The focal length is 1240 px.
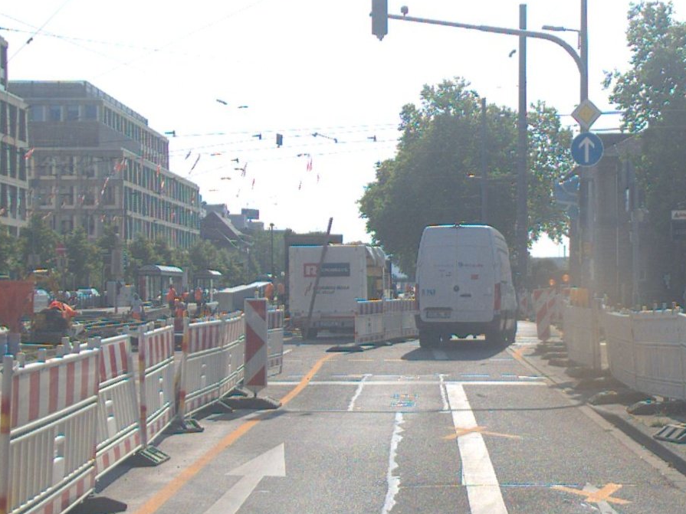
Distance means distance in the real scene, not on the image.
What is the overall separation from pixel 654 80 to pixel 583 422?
65.9m

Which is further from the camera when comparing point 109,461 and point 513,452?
point 513,452

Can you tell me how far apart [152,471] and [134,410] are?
22.4 inches

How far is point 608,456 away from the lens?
1043cm

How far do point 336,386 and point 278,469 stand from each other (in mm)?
8001

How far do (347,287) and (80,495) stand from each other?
84.1ft

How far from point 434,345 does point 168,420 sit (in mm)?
16440

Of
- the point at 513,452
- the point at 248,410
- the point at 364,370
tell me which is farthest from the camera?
the point at 364,370

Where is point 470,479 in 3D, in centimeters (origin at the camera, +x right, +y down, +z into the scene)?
(96, 161, 932)

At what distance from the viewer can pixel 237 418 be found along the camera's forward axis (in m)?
13.6

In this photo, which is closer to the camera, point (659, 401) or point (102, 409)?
point (102, 409)

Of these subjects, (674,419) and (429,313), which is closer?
(674,419)

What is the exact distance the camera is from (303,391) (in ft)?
56.7

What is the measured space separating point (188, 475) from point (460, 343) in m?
19.4

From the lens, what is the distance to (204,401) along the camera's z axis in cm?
1367

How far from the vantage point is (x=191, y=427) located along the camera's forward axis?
1264 centimetres

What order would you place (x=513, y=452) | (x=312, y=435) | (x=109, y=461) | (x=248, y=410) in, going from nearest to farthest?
(x=109, y=461), (x=513, y=452), (x=312, y=435), (x=248, y=410)

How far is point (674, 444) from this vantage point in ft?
34.3

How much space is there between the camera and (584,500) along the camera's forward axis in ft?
27.3

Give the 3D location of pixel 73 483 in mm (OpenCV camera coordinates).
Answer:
(-1613, 1305, 7605)

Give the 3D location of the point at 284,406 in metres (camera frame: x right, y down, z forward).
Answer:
(-0.69, 1.71, 14.98)

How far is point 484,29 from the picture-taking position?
22.3 metres

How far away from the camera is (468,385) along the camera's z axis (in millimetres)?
17716
